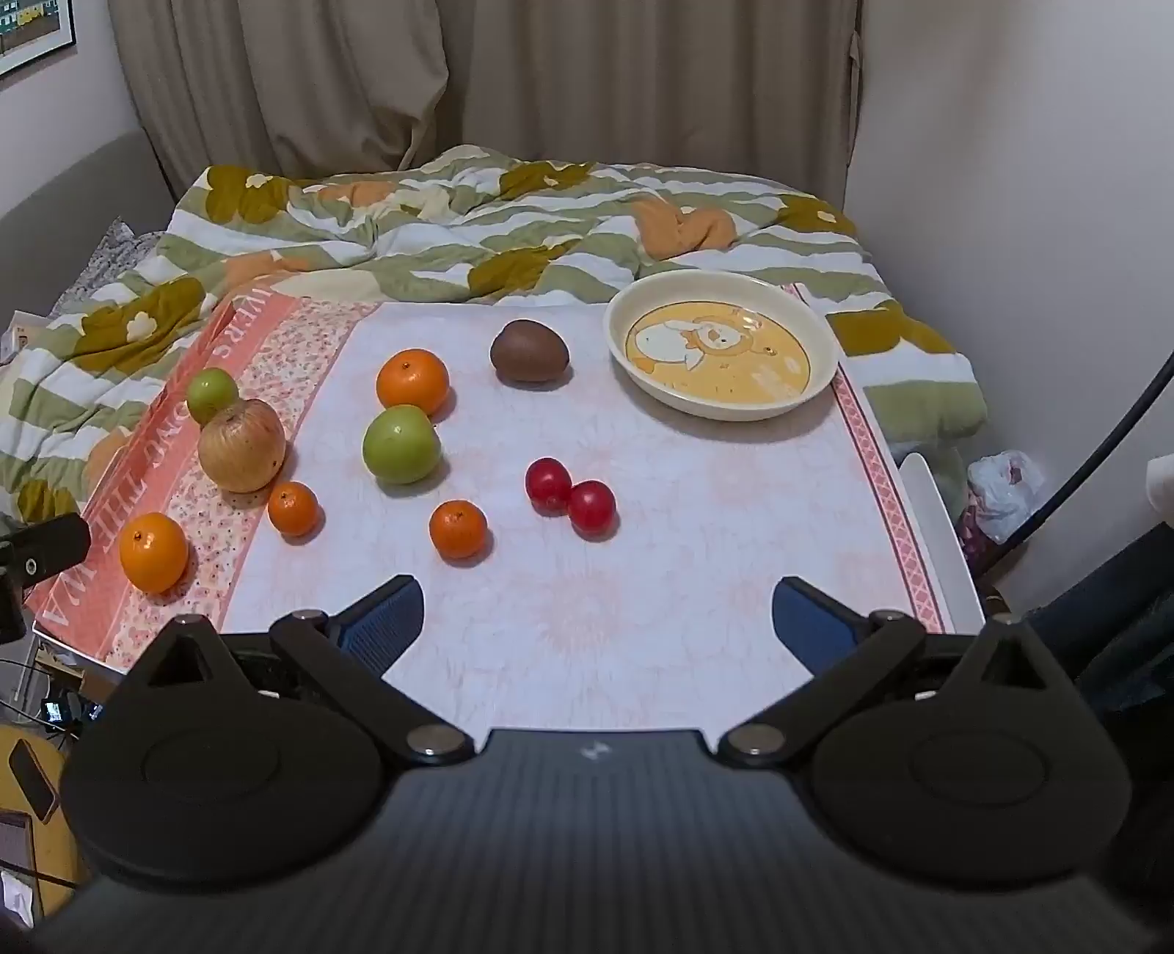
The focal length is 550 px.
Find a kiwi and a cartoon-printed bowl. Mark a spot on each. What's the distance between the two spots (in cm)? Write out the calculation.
Kiwi: at (529, 353), depth: about 43.1 cm
Cartoon-printed bowl: at (822, 368), depth: about 43.5 cm
Gap in the image plane: about 24.6 cm
Depth gap = 43.5 - 43.1 = 0.4 cm
Total distance = sqrt(gap in the image plane^2 + depth gap^2) = sqrt(24.6^2 + 0.4^2) = 24.6 cm
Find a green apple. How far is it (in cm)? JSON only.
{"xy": [402, 445], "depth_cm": 35.0}
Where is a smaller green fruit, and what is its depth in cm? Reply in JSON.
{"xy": [211, 395], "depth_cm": 39.7}
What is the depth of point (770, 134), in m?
1.368
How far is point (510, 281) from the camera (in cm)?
88.7
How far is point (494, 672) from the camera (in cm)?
28.5
